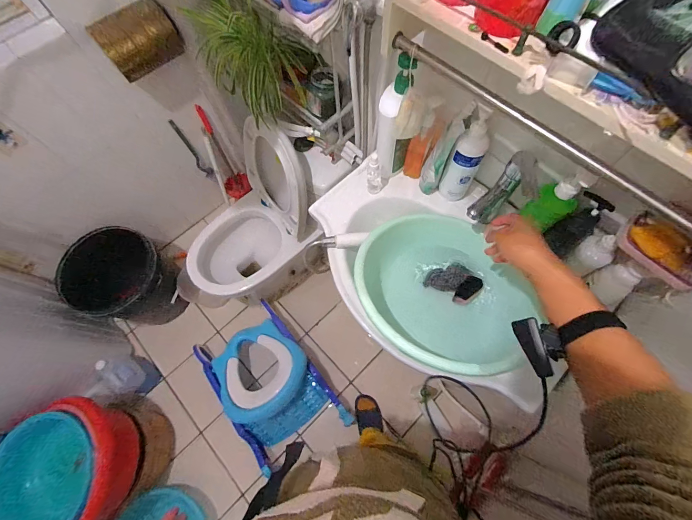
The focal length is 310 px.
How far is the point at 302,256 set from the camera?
161.2cm

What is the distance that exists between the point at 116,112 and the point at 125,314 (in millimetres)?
851

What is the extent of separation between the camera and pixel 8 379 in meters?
1.141

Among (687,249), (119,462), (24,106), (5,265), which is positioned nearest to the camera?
(687,249)

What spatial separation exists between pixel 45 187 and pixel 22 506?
106.1 centimetres

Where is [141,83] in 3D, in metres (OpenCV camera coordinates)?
(-0.754, -0.648, 1.143)

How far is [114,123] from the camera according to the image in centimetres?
119.1

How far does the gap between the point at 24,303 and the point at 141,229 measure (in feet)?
1.681

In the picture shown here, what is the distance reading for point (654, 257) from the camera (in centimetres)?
43.3

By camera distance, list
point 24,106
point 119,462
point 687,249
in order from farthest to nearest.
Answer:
point 119,462 > point 24,106 > point 687,249

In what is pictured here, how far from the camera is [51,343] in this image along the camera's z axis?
124.2 centimetres

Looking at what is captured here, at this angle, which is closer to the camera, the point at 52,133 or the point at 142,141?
the point at 52,133

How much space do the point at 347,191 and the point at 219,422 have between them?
130.6cm

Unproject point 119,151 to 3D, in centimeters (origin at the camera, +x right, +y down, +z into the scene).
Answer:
(-92.4, -44.3, 126.7)

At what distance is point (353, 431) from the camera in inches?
51.02

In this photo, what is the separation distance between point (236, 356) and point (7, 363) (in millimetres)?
785

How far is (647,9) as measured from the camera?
12.68 inches

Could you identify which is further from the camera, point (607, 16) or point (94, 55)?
point (94, 55)

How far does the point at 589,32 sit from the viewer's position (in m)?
0.362

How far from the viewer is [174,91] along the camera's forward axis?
1229mm

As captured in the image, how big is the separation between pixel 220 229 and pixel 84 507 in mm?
998

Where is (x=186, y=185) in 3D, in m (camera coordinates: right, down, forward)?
(-0.784, -0.367, 1.530)
